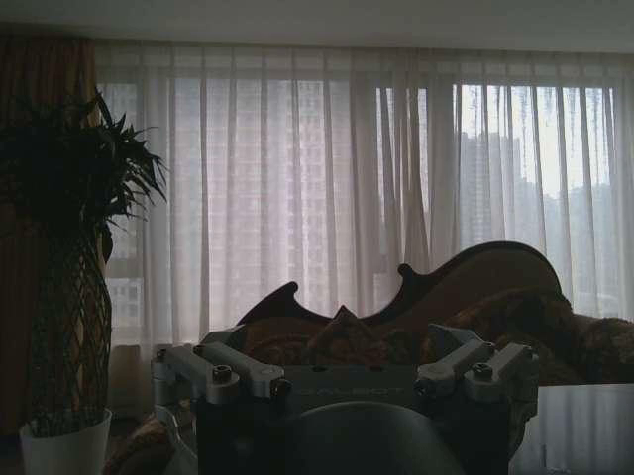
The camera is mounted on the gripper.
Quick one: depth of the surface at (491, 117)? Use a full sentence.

The range from the camera to the surface at (491, 117) is 2.60 m.

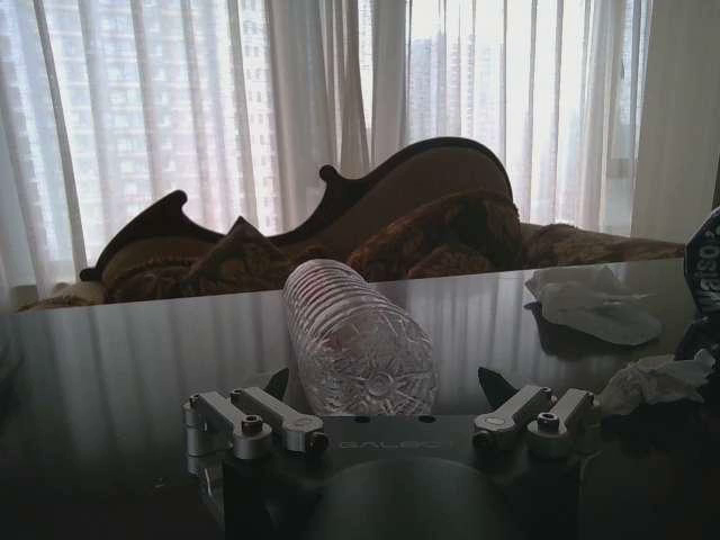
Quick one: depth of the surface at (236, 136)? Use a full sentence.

The range from the camera to the surface at (236, 136) is 2.14 m.

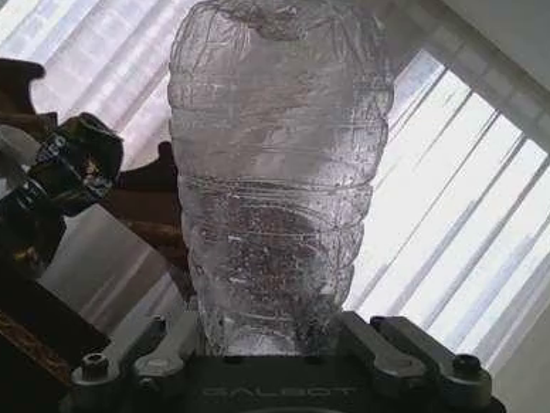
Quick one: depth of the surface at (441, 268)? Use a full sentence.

The range from the camera to the surface at (441, 268) is 2.78 m.

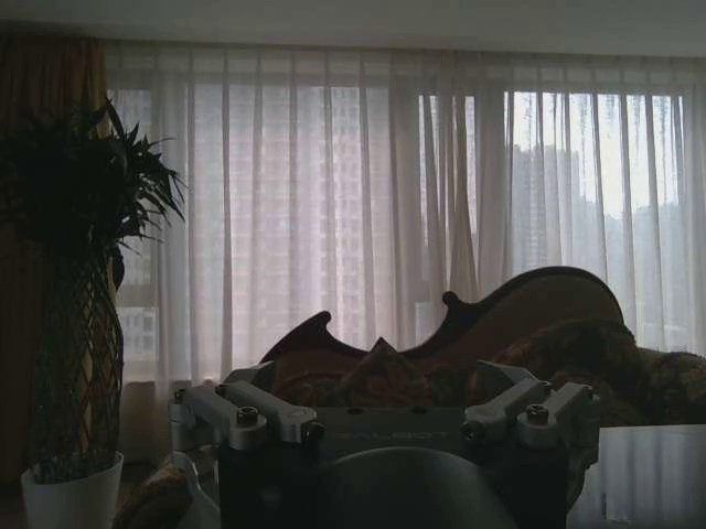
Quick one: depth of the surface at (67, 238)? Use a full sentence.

The range from the camera to the surface at (67, 238) is 1.61 m.

